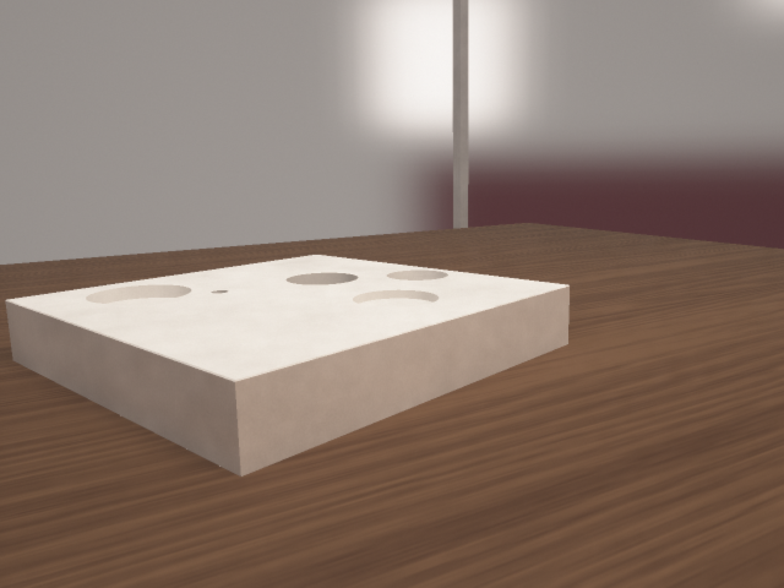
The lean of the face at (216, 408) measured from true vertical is 0 degrees.
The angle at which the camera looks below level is 11 degrees.
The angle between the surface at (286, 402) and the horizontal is 90 degrees.
